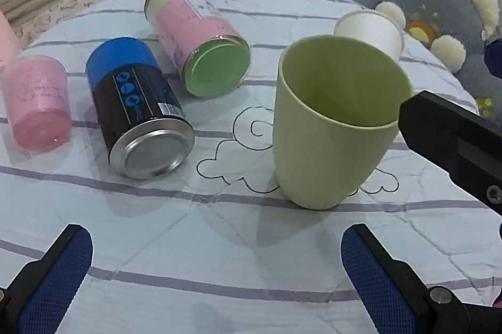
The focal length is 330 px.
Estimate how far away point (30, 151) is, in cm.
26.9
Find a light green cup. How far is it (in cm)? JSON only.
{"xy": [333, 127], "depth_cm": 14.6}
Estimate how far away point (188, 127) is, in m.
0.228
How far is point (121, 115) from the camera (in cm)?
21.4
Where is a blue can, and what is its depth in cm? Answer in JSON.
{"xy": [137, 111], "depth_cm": 21.3}
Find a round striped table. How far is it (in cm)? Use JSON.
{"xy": [221, 317], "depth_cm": 17.8}
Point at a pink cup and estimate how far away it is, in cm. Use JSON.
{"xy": [36, 101], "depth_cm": 24.0}
